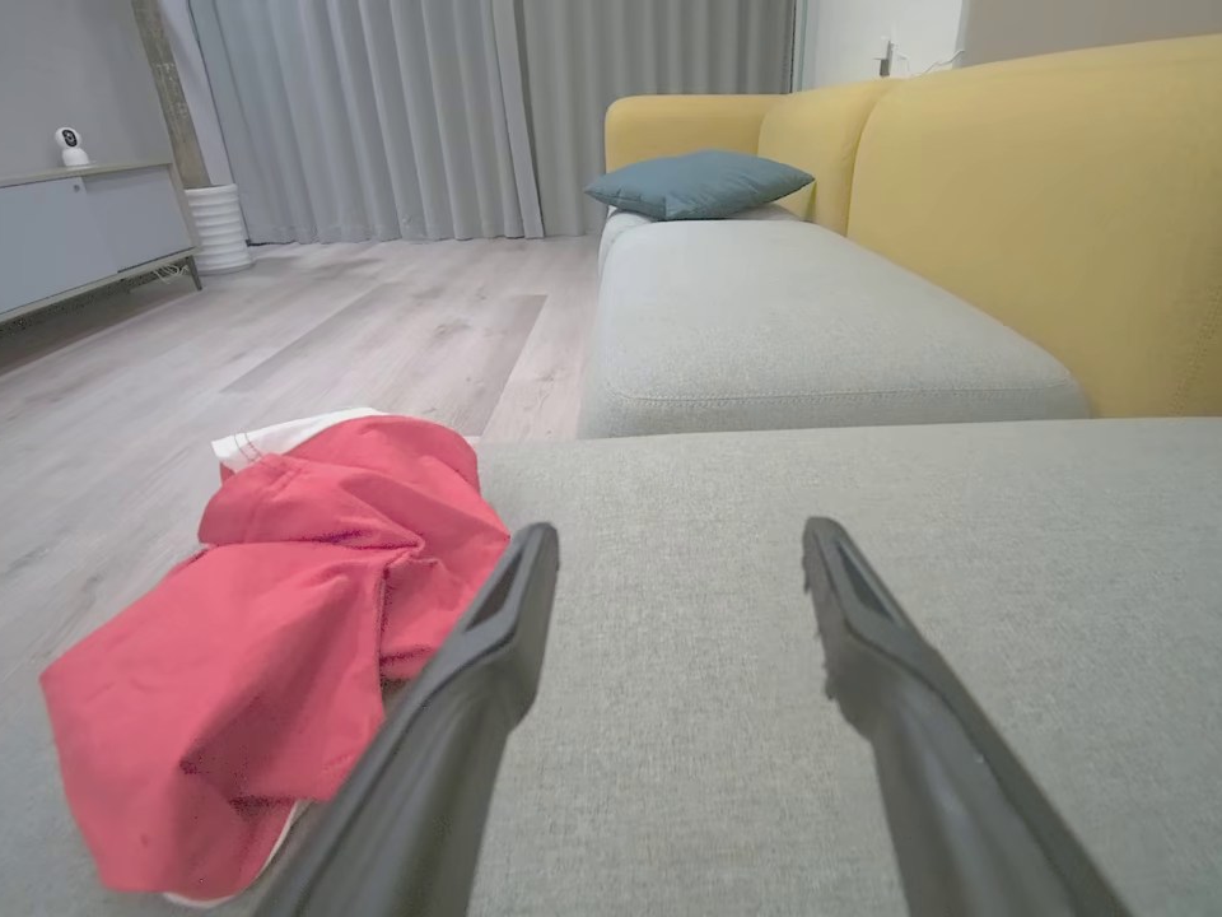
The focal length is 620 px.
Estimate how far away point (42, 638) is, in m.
0.815
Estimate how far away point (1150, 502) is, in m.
0.360
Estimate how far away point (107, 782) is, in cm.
17.6
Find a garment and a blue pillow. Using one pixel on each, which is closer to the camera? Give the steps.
Garment: pixel (215, 696), depth: about 18.7 cm
Blue pillow: pixel (713, 182), depth: about 162.1 cm
Compare the depths: 18.7 < 162.1
Closer to the camera: garment
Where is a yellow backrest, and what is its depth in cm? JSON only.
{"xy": [1200, 201], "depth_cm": 57.6}
